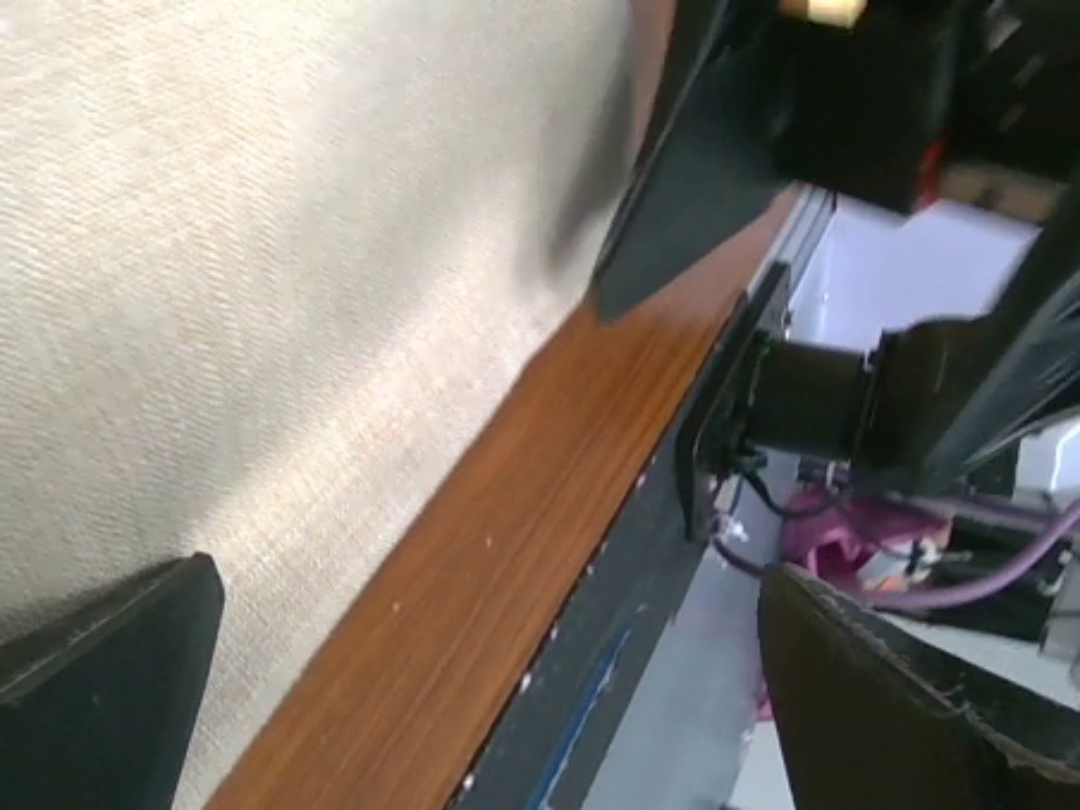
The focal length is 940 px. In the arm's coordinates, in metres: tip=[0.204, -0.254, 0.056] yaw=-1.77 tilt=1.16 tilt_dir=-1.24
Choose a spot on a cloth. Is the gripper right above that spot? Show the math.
Cloth: pixel (189, 173)
Where the gripper would land: (257, 519)
Offset right in the picture ≈ -0.008 m
Offset up in the picture ≈ 0.062 m
Picture right, in the arm's axes = (cos(yaw), sin(yaw)) = (cos(-1.77), sin(-1.77)) = (-0.198, -0.980)
Picture up, in the arm's axes = (-sin(yaw), cos(yaw)) = (0.980, -0.198)
Move = offset right × picture right + offset up × picture up = -0.008 × (-0.198, -0.980) + 0.062 × (0.980, -0.198) = (0.062, -0.004) m
Goal = tip + move = (0.204, -0.254) + (0.062, -0.004) = (0.266, -0.258) m
Distance to move = √(0.062² + (-0.004)²) = 0.062 m
Lined up (within 0.02 m)? 0.062 ≥ 0.02, so no
